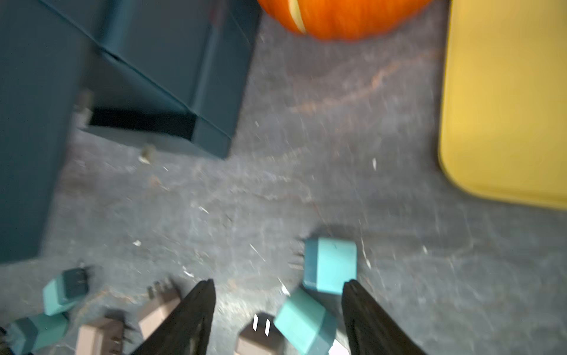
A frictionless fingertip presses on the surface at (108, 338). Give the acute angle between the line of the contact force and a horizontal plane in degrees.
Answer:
6
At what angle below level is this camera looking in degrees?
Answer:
70
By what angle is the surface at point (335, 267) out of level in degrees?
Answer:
3
